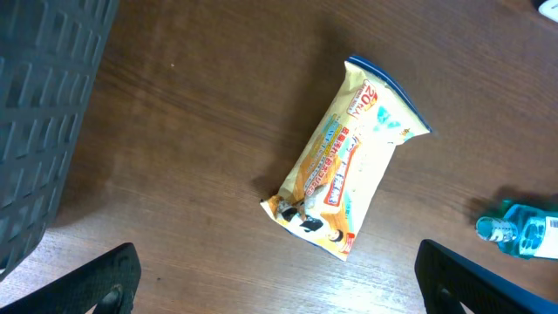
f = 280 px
If this photo were printed on thin paper and viewed through the back against a light, would the packet @ (x=320, y=201) appear to the left or right of the blue bottle @ (x=524, y=232)?
[1] right
[2] left
Answer:
[1]
Is there more horizontal room between the blue bottle @ (x=524, y=232) and the right edge of the photo than between it and the left edge?
[1] yes
[2] no
Answer:
[2]
